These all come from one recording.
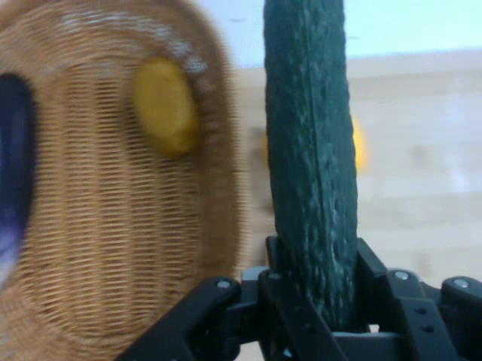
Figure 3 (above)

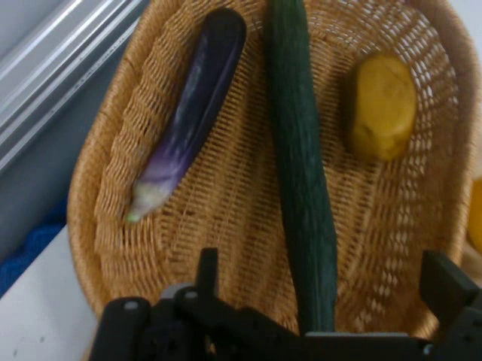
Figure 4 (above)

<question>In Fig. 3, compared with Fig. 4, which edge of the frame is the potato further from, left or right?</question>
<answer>right</answer>
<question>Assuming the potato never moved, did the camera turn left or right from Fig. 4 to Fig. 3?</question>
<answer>right</answer>
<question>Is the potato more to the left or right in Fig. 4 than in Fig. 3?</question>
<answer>right</answer>
